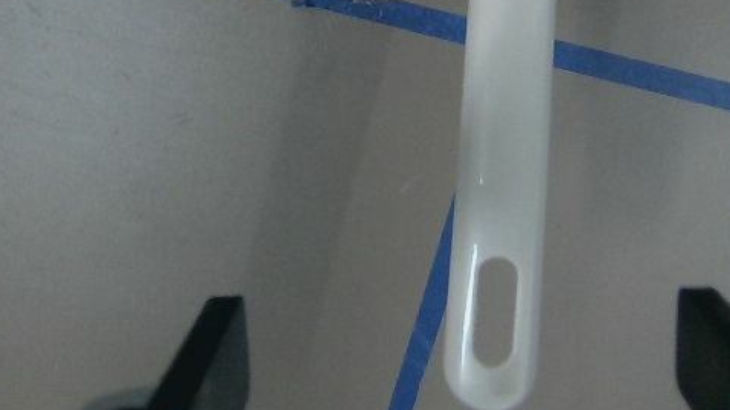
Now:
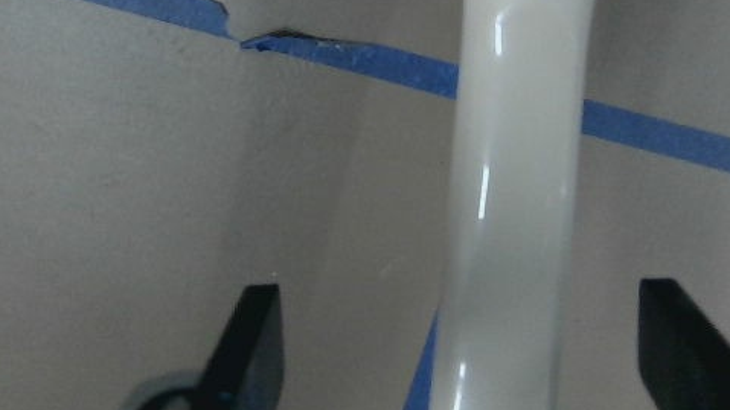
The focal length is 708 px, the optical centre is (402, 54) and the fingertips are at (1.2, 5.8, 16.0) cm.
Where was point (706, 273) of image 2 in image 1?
[659, 182]
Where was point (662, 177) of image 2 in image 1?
[620, 101]
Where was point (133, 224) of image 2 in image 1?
[199, 156]
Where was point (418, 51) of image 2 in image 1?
[430, 5]
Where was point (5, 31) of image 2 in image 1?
out of view
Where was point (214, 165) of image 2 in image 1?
[267, 103]
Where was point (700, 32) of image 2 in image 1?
out of view
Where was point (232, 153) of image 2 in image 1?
[282, 92]
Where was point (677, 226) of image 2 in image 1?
[634, 142]
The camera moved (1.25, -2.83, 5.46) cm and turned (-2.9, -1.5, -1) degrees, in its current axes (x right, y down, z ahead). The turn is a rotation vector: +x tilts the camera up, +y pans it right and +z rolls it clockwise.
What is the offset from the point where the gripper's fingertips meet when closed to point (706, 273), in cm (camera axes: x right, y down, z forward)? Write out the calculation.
In image 1: (659, 182)
Lens distortion: small
With the camera's turn undone = (659, 182) rotated by (2.9, 1.5, 1) degrees = (676, 151)
Shift in y = 151 - 273 = -122 px
Pixels from centre = 151 - 54 = 97 px
Depth = (focal length * move down - pixels from centre * move ahead) / shift = (708 * (-2.83) - 97 * 5.46) / (-122) = (-2003.64 - 529.62) / (-122) = -2533.26 / (-122) = 20.8 cm
Right of the camera = (x - centre x) * depth / focal length = (706 - 402) * 20.8 / 708 = 8.9 cm
Down from the camera = (y - centre y) * depth / focal length = (273 - 54) * 20.8 / 708 = 6.4 cm
Offset = (right, down, depth) - fingertips = (8.9, 6.4, 20.8) - (1.2, 5.8, 16.0) = (7.7, 0.6, 4.8) cm
Between the fingers? no
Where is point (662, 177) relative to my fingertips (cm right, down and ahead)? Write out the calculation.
In image 1: (620, 101)
Lens distortion: small
With the camera's turn undone = (620, 101) rotated by (2.9, 1.5, 1) degrees = (639, 69)
Shift in y = 69 - 177 = -108 px
Pixels from centre = 69 - 54 = 15 px
Depth = (focal length * move down - pixels from centre * move ahead) / shift = (708 * (-2.83) - 15 * 5.46) / (-108) = (-2003.64 - 81.9) / (-108) = -2085.54 / (-108) = 19.3 cm
Right of the camera = (x - centre x) * depth / focal length = (662 - 402) * 19.3 / 708 = 7.1 cm
Down from the camera = (y - centre y) * depth / focal length = (177 - 54) * 19.3 / 708 = 3.4 cm
Offset = (right, down, depth) - fingertips = (7.1, 3.4, 19.3) - (1.2, 5.8, 16.0) = (5.9, -2.4, 3.3) cm
Between the fingers? no
